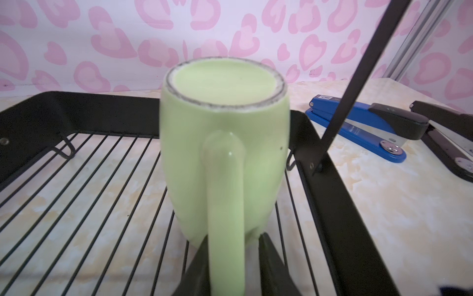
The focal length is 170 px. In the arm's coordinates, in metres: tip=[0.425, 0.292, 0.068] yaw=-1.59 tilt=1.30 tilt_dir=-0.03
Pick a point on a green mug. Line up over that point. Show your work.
Green mug: at (224, 107)
Where the gripper would land: (233, 243)
Gap right in the image ≈ -0.005 m
Gap up in the image ≈ 0.017 m
Image right, in the arm's axes = (cos(yaw), sin(yaw)) = (cos(-1.59), sin(-1.59)) = (-0.019, -1.000)
Image up, in the arm's axes = (-sin(yaw), cos(yaw)) = (1.000, -0.019)
Move = gap right × image right + gap up × image up = -0.005 × (-0.019, -1.000) + 0.017 × (1.000, -0.019) = (0.017, 0.005) m
New position = tip + move = (0.425, 0.292) + (0.017, 0.005) = (0.442, 0.297) m
Distance to move = √(0.017² + 0.005²) = 0.018 m
Lined up before moving (within 0.02 m)? 0.018 < 0.02, so yes
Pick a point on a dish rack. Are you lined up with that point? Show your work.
Dish rack: at (79, 143)
Where the gripper would land: (233, 243)
Gap right in the image ≈ -0.204 m
Gap up in the image ≈ 0.133 m
Image right, in the arm's axes = (cos(yaw), sin(yaw)) = (cos(-1.59), sin(-1.59)) = (-0.019, -1.000)
Image up, in the arm's axes = (-sin(yaw), cos(yaw)) = (1.000, -0.019)
Move = gap right × image right + gap up × image up = -0.204 × (-0.019, -1.000) + 0.133 × (1.000, -0.019) = (0.137, 0.201) m
New position = tip + move = (0.425, 0.292) + (0.137, 0.201) = (0.562, 0.493) m
Distance to move = √(0.137² + 0.201²) = 0.243 m
Lined up (within 0.02 m)? 0.243 ≥ 0.02, so no
